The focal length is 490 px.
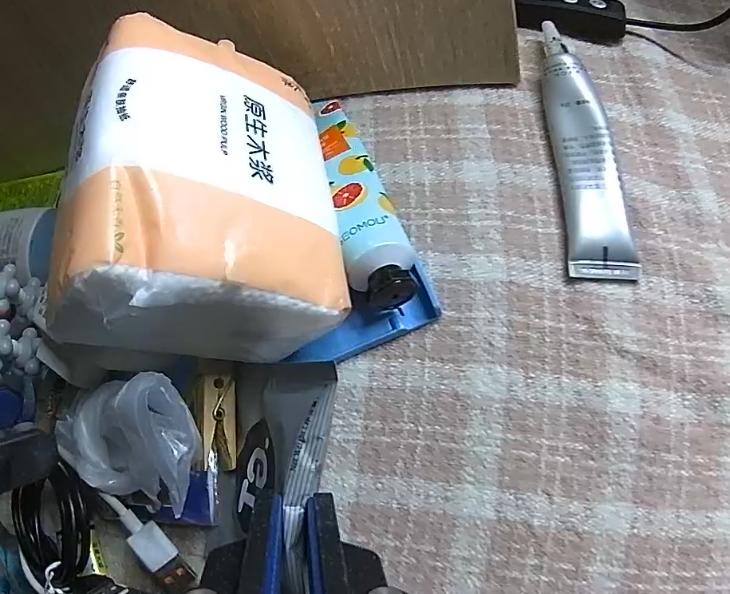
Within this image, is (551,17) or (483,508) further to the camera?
(551,17)

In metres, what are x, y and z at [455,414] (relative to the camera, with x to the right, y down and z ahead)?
(0.035, 0.044, 0.181)

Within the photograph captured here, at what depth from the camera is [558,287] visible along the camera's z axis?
0.615 feet

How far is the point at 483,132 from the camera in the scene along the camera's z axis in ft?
0.707

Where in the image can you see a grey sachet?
(300, 436)

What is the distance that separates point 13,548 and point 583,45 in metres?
0.422

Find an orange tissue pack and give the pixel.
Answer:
[196,204]

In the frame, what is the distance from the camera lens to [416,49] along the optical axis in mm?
206

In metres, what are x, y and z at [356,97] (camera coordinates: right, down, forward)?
(-0.002, -0.102, 0.237)

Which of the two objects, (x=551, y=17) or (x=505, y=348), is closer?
(x=505, y=348)

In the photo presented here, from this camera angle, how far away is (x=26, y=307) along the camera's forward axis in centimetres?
21.0

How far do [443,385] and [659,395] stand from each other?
0.294 feet

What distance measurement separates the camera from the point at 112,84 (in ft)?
0.425

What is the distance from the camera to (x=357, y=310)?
19.7 cm

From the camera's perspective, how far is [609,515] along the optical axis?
0.156 m

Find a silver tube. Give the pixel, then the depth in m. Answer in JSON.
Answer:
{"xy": [587, 164], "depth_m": 0.199}

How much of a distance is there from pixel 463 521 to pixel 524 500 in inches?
0.98

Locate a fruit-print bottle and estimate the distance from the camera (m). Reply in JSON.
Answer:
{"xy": [363, 196], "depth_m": 0.194}

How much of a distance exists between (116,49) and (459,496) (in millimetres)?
202

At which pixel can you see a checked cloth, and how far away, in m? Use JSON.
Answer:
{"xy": [570, 445], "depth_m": 0.168}

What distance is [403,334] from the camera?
193 millimetres

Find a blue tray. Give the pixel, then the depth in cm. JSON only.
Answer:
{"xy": [372, 323], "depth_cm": 19.4}

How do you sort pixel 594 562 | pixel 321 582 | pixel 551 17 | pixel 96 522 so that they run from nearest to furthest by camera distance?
pixel 321 582 < pixel 594 562 < pixel 96 522 < pixel 551 17
